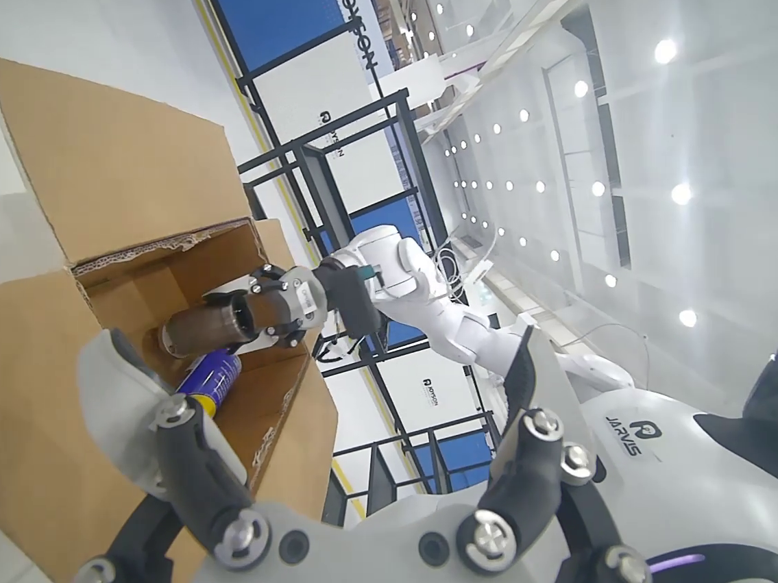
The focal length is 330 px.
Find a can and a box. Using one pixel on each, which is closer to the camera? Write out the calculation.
Can: pixel (212, 374), depth ~ 42.5 cm
Box: pixel (100, 208), depth ~ 21.2 cm
Compare the depths: 21.2 < 42.5
Closer to the camera: box
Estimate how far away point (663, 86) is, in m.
3.274
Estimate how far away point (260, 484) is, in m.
0.298
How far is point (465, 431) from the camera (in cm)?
359.1
